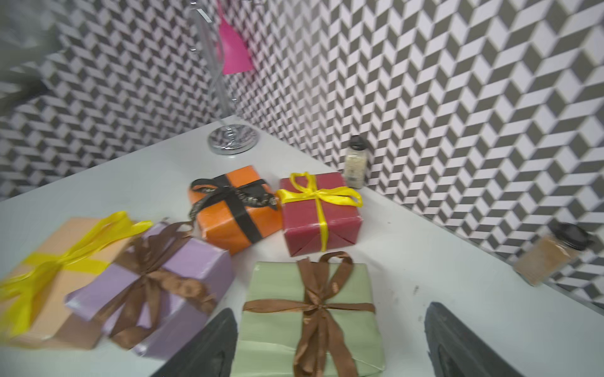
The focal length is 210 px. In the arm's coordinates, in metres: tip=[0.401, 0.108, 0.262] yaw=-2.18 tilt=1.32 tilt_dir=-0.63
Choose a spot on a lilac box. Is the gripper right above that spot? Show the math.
Lilac box: at (200, 261)
Spot straight below the gripper: below the image
Gap right in the image ~ -0.148 m
Gap up in the image ~ 0.128 m
Image right, in the arm's axes = (cos(yaw), sin(yaw)) = (cos(-2.18), sin(-2.18)) = (-0.572, -0.820)
Image up, in the arm's axes = (-sin(yaw), cos(yaw)) = (0.820, -0.572)
Move = gap right * image right + gap up * image up = -0.148 * (-0.572, -0.820) + 0.128 * (0.820, -0.572) = (0.190, 0.048) m
New position = tip + move = (0.401, 0.108) + (0.190, 0.048) = (0.591, 0.156) m
Distance to move = sqrt(0.190**2 + 0.048**2) = 0.196 m
Lined up (within 0.02 m)? 0.196 >= 0.02, so no
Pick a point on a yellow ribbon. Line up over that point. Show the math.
Yellow ribbon: at (336, 195)
Spot straight below the gripper: below the image
Gap right in the image ~ 0.058 m
Gap up in the image ~ 0.268 m
Image right, in the arm's axes = (cos(yaw), sin(yaw)) = (cos(-2.18), sin(-2.18)) = (-0.572, -0.820)
Image up, in the arm's axes = (-sin(yaw), cos(yaw)) = (0.820, -0.572)
Move = gap right * image right + gap up * image up = 0.058 * (-0.572, -0.820) + 0.268 * (0.820, -0.572) = (0.187, -0.201) m
New position = tip + move = (0.401, 0.108) + (0.187, -0.201) = (0.588, -0.093) m
Distance to move = sqrt(0.187**2 + (-0.201)**2) = 0.275 m
Lined up before moving (within 0.02 m)? 0.275 >= 0.02, so no
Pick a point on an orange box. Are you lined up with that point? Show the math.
Orange box: at (236, 224)
Spot straight below the gripper: below the image
Gap right in the image ~ -0.122 m
Gap up in the image ~ 0.208 m
Image right, in the arm's axes = (cos(yaw), sin(yaw)) = (cos(-2.18), sin(-2.18)) = (-0.572, -0.820)
Image up, in the arm's axes = (-sin(yaw), cos(yaw)) = (0.820, -0.572)
Move = gap right * image right + gap up * image up = -0.122 * (-0.572, -0.820) + 0.208 * (0.820, -0.572) = (0.240, -0.019) m
New position = tip + move = (0.401, 0.108) + (0.240, -0.019) = (0.641, 0.089) m
Distance to move = sqrt(0.240**2 + (-0.019)**2) = 0.241 m
Lined up (within 0.02 m)? 0.241 >= 0.02, so no
